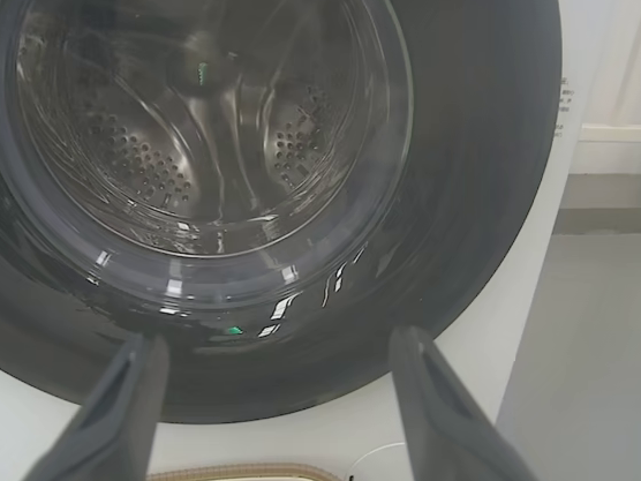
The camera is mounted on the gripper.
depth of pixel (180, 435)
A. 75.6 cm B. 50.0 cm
B.
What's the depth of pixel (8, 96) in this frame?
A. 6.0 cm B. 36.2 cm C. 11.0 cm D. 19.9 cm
B.
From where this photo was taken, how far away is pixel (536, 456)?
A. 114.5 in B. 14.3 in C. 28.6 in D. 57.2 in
C.
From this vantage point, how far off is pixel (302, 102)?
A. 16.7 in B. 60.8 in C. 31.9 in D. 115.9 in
A.
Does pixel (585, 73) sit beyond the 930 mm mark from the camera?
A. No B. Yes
A.
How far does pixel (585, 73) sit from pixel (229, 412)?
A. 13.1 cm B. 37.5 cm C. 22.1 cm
B.
